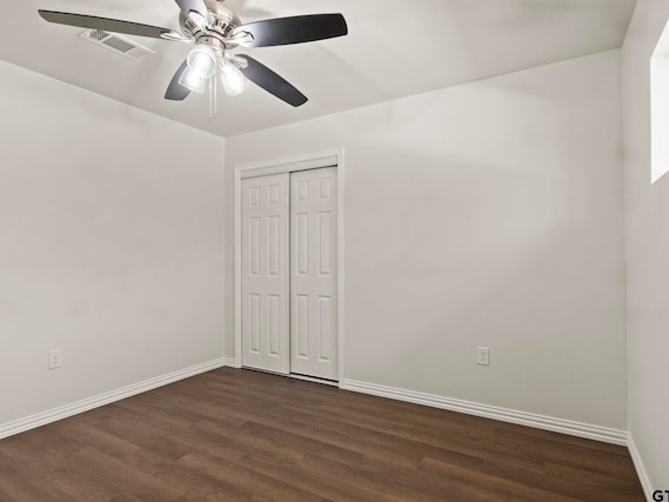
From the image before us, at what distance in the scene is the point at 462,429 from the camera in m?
2.48

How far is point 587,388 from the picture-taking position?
236 cm

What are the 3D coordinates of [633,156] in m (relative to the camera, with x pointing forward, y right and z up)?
(2.05, 1.65, 0.52)

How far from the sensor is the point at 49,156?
269 cm

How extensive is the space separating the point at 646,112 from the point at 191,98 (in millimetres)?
2987

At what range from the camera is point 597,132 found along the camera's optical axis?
2352 mm

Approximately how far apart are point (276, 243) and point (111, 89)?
73.0 inches

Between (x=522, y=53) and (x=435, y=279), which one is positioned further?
(x=435, y=279)

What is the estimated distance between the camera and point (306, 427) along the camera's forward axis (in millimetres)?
2547

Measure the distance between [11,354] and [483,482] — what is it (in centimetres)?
301

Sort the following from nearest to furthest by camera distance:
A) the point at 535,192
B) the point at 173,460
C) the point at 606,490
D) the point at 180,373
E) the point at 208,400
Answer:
the point at 606,490
the point at 173,460
the point at 535,192
the point at 208,400
the point at 180,373

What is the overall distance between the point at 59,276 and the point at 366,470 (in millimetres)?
2501

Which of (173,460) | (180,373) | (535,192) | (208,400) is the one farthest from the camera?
(180,373)

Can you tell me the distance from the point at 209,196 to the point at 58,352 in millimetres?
1887

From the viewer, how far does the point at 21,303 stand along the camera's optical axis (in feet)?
8.37

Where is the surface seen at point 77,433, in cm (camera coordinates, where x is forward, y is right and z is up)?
(248, -170, -120)

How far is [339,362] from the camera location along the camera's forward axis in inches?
131

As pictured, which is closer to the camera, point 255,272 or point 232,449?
point 232,449

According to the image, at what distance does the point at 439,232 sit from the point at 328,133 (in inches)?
54.2

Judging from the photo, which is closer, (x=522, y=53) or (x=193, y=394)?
(x=522, y=53)

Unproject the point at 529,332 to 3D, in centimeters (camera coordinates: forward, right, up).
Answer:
(255, 134, -56)

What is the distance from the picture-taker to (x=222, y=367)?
3.95 metres

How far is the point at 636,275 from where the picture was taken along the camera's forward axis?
2.02m
